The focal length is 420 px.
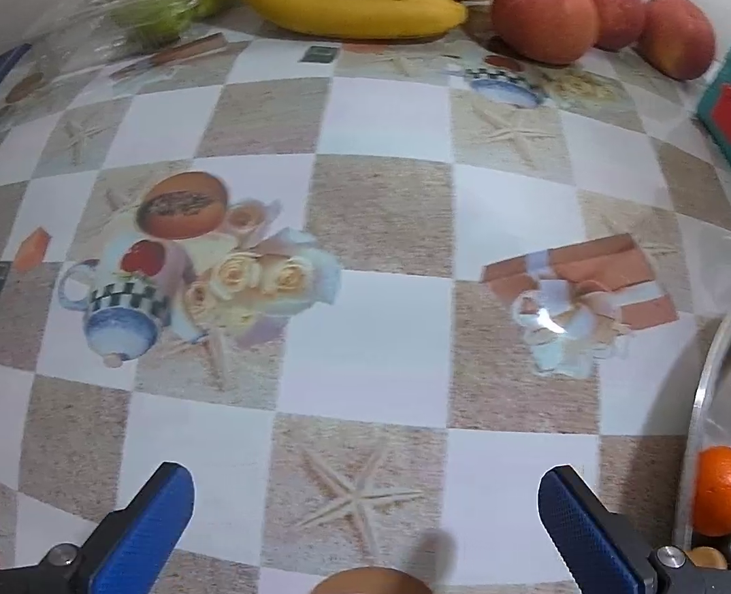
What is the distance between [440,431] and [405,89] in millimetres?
185

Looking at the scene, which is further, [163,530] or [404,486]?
[404,486]

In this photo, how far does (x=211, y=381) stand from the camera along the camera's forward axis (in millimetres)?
161

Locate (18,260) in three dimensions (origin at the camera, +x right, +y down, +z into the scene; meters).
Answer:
(-0.208, -0.029, 0.188)

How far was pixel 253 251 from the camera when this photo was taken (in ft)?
0.600

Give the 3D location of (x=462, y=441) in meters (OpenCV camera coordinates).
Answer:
(0.038, 0.055, 0.151)

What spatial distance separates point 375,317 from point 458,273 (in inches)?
1.61

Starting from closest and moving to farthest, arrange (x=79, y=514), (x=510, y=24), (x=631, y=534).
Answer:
1. (x=631, y=534)
2. (x=79, y=514)
3. (x=510, y=24)

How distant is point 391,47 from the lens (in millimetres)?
240

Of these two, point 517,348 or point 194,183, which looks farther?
point 194,183

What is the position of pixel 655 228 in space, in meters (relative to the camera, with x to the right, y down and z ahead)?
(0.158, -0.042, 0.187)

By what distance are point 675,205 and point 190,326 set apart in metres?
0.268

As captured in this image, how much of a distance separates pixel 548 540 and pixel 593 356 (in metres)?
0.080

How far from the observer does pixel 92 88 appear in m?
0.243

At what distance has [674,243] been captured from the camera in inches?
7.24

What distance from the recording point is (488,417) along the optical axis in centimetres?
15.4

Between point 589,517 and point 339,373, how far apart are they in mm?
108

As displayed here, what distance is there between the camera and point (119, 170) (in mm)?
206

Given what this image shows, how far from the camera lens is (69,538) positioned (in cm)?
13.1

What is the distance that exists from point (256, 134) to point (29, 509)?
0.746ft

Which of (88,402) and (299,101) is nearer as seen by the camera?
(88,402)

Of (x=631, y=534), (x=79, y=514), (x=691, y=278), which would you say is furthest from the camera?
(x=691, y=278)

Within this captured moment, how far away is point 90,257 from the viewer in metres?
0.186
